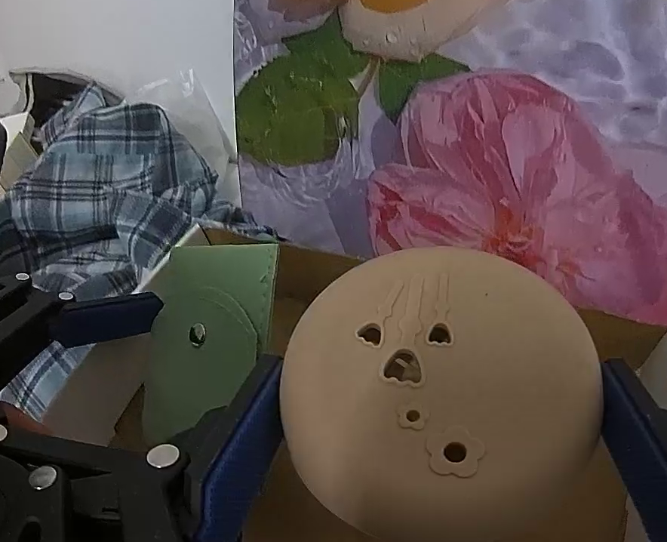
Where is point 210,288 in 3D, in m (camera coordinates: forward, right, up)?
(0.189, -0.051, -0.008)

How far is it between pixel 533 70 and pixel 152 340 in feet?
0.672

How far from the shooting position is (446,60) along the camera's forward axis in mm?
190

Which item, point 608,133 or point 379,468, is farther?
point 608,133

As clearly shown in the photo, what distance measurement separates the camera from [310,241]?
295 mm

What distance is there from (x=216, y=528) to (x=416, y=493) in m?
0.041

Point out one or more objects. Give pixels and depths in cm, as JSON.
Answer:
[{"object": "round tan cushion-like disc", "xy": [442, 400], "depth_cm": 9.7}, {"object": "floral printed board", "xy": [516, 37], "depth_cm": 16.6}]

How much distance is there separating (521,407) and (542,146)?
131 millimetres

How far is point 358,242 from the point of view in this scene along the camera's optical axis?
270 millimetres

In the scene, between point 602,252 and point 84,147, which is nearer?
point 602,252

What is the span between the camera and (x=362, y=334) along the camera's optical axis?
114 millimetres

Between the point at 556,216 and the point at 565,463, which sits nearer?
the point at 565,463

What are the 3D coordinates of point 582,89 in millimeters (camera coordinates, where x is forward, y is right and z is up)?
(158, 99, 74)

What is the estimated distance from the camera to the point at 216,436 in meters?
0.091

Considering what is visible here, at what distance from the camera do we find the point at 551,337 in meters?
0.100

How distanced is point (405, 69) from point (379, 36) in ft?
0.073

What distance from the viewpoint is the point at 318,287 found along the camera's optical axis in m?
0.234

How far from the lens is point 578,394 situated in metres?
0.092
